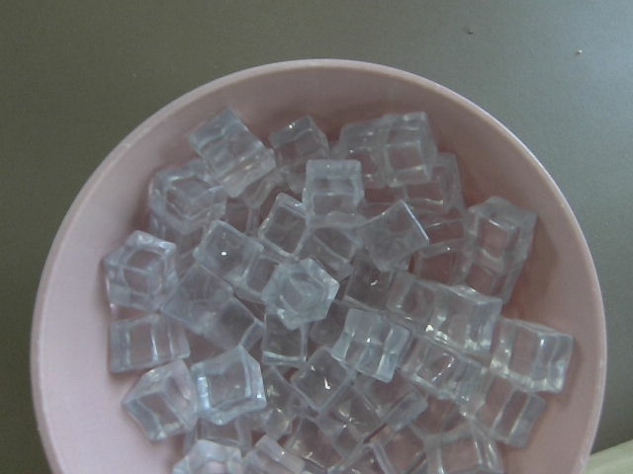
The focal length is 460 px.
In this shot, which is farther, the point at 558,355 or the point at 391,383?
the point at 391,383

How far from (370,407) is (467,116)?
5.14 inches

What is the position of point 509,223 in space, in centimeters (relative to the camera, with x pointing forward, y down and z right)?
(18.8, -0.5, 7.9)

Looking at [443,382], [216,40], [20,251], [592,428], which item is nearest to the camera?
[592,428]

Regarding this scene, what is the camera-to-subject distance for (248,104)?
0.176 m

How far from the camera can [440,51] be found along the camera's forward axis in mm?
281

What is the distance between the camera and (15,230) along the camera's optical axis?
0.236m

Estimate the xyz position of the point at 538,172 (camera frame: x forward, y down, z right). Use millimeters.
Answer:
(172, -24, 83)

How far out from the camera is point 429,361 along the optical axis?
197mm

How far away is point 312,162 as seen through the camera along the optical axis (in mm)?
188

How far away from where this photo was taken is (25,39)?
0.811 feet

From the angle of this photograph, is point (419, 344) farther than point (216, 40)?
No

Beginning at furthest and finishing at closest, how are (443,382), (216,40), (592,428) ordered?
(216,40)
(443,382)
(592,428)

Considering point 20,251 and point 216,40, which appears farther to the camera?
point 216,40

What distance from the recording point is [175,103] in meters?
0.158

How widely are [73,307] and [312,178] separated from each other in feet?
0.330

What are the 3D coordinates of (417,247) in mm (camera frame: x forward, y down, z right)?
(191, 5, 42)

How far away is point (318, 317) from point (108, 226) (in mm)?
94

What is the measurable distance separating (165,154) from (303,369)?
0.110 m

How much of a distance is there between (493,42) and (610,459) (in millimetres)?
261

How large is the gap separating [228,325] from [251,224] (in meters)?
0.045

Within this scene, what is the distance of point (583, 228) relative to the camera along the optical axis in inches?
11.09

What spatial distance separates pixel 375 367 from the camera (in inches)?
7.75
